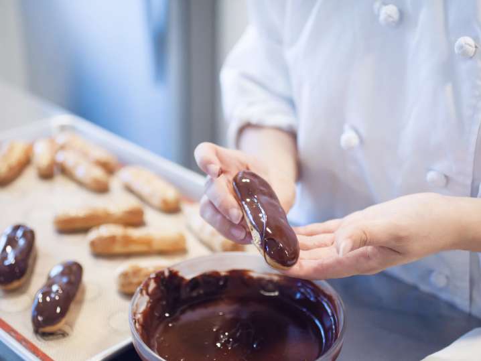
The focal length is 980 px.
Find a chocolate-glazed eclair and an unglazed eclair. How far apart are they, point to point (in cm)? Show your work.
Chocolate-glazed eclair: at (266, 220), depth ~ 97.1 cm
Unglazed eclair: at (134, 240), depth ~ 124.7 cm
Difference in the image plane ~ 16.4 cm
Depth difference = 124.7 - 97.1 = 27.6 cm
Straight-line distance = sqrt(difference in the image plane**2 + depth difference**2) = sqrt(16.4**2 + 27.6**2) = 32.1 cm
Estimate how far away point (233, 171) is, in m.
1.076
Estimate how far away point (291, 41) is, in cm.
118.7
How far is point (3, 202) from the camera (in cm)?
137.9
